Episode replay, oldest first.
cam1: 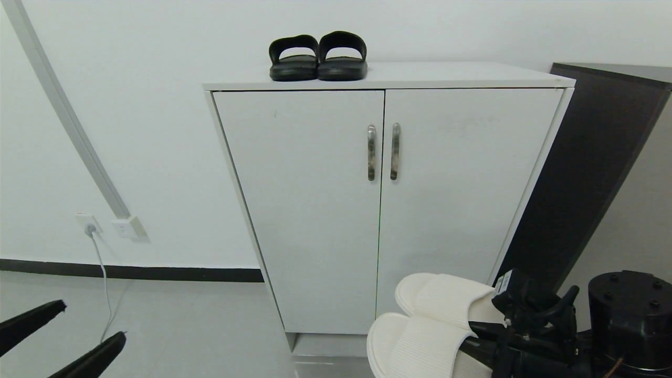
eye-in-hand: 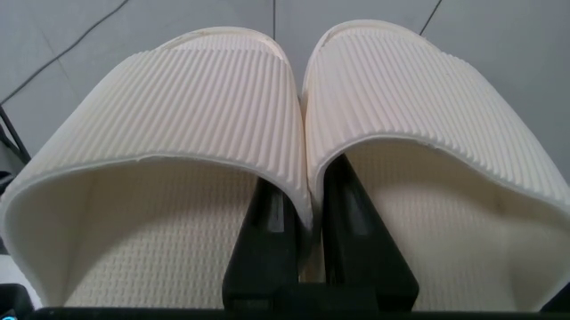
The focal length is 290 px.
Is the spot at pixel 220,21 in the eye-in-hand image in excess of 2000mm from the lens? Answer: no
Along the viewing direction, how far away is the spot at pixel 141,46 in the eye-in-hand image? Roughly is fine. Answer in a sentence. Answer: The estimated depth of the spot at pixel 141,46 in the eye-in-hand image from the camera is 833mm.
